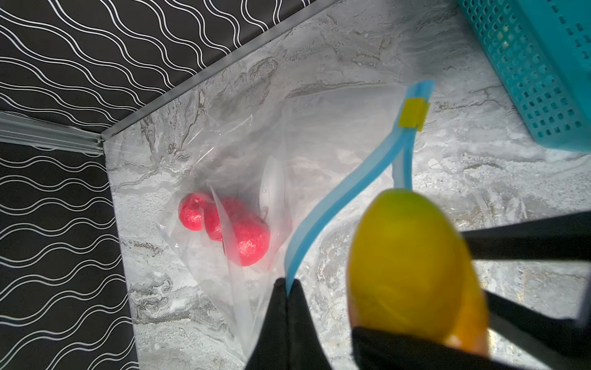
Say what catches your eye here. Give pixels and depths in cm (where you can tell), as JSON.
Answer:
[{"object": "zip-top bag", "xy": [243, 144], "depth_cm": 35.1}, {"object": "light-blue zipper", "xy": [351, 179]}, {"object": "yellow slider", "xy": [413, 114]}]

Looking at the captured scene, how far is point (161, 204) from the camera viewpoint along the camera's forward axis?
0.390 metres

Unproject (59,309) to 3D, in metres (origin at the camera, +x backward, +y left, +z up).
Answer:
(-0.356, 0.398, -0.220)

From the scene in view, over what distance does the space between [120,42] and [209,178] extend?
0.238m

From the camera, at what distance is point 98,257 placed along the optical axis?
0.430 metres

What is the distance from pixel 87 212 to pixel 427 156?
64.5 cm

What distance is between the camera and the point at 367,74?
0.302 metres

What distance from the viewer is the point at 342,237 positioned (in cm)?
29.4

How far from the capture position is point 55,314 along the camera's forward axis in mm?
350

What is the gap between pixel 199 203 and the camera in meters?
0.317

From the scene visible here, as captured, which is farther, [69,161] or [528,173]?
[69,161]

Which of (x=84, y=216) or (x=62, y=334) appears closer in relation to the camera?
(x=62, y=334)

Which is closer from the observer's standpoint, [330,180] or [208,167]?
[330,180]

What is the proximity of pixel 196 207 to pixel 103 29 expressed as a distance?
0.902 feet

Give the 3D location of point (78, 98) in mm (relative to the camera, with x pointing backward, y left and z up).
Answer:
(-385, 396, 130)

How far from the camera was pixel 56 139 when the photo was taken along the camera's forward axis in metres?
0.410

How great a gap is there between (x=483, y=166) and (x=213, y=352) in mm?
465

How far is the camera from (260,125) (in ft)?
1.131
